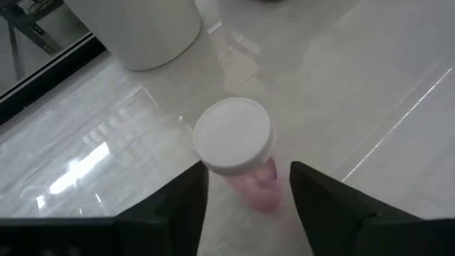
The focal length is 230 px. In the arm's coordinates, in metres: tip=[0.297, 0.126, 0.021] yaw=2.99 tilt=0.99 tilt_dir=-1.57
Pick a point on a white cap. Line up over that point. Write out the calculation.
White cap: at (234, 142)
Where the gripper would land: (250, 170)
Offset right in the picture ≈ 0.000 m
Offset up in the picture ≈ -0.007 m, after correcting for the viewing angle (in raw pixels, the point is above the landing spot)
Picture right, in the arm's axes = (cos(yaw), sin(yaw)) = (cos(2.99), sin(2.99)) = (-0.989, 0.151)
Picture up, in the arm's axes = (-sin(yaw), cos(yaw)) = (-0.151, -0.989)
Move = offset right × picture right + offset up × picture up = 0.000 × (-0.989, 0.151) + (-0.007) × (-0.151, -0.989) = (0.001, 0.007) m
Target = tip + move = (0.297, 0.126) + (0.001, 0.007) = (0.298, 0.133) m
Distance to move = √(0.001² + 0.007²) = 0.007 m
Already lined up (within 0.02 m)? 0.007 < 0.02, so yes
